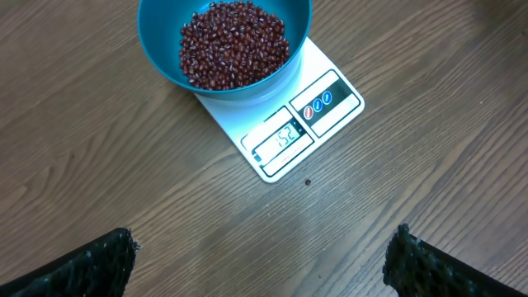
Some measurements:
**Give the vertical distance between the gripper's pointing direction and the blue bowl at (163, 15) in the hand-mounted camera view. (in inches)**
3.0 up

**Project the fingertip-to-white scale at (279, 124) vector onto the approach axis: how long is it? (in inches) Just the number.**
8.7

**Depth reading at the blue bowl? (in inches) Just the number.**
11.1

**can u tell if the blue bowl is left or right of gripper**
left

